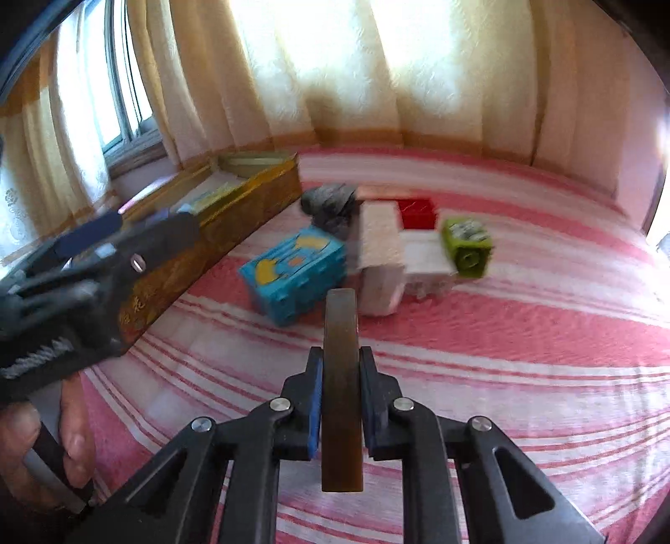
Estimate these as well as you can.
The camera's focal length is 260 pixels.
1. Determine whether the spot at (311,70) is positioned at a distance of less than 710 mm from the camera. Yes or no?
Yes.
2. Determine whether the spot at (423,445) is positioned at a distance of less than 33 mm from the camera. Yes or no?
No.
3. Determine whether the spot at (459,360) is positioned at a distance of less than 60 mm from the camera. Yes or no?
No.
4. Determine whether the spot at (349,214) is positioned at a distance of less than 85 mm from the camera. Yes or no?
No.
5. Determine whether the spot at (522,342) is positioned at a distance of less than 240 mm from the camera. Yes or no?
Yes.
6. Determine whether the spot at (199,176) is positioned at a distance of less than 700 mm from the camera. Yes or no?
Yes.
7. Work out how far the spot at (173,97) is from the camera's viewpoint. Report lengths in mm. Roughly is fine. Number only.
371
